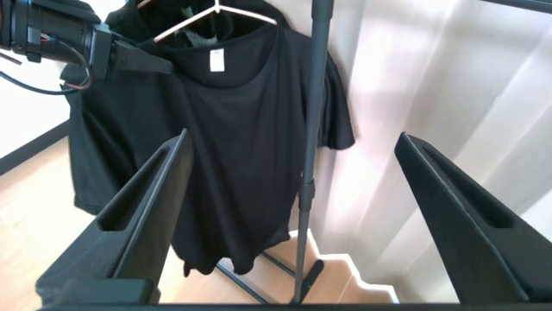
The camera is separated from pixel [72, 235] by 1.3 m.
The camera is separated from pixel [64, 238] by 1.3 m.
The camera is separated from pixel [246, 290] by 1.1 m.
